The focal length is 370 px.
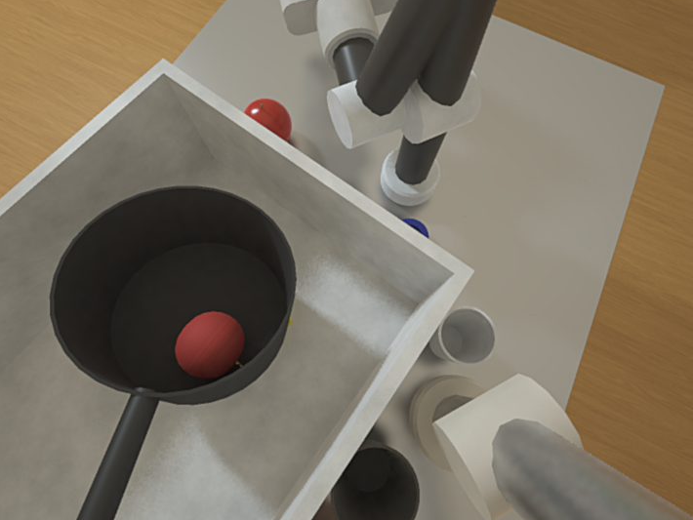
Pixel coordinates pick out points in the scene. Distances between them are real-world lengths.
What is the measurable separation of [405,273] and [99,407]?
408 millimetres

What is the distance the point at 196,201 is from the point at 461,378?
1.199 ft

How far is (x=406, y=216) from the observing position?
1.785 feet

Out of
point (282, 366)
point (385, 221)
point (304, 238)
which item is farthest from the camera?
point (304, 238)

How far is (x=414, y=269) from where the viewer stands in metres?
0.41

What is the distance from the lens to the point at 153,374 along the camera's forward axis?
39.7 cm

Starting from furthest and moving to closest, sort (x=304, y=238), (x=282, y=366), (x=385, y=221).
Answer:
1. (x=304, y=238)
2. (x=282, y=366)
3. (x=385, y=221)

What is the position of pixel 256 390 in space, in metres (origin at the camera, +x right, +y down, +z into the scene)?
(-0.113, 0.164, 0.470)

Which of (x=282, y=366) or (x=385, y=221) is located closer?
(x=385, y=221)

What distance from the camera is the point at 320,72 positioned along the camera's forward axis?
0.62m

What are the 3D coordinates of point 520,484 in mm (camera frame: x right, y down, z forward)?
(114, 147, 239)

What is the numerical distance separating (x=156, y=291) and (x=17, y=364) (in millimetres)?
219

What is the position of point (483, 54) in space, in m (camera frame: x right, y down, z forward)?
(0.238, -0.357, 0.633)

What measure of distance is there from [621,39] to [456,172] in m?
1.54

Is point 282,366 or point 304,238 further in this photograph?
point 304,238

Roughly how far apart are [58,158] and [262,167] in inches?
7.81

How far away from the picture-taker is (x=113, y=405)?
0.46 m

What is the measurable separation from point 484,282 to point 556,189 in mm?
195

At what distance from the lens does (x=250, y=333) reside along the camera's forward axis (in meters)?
0.43

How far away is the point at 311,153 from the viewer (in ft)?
1.88

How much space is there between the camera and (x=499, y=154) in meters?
0.58

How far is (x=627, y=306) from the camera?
3.827 ft
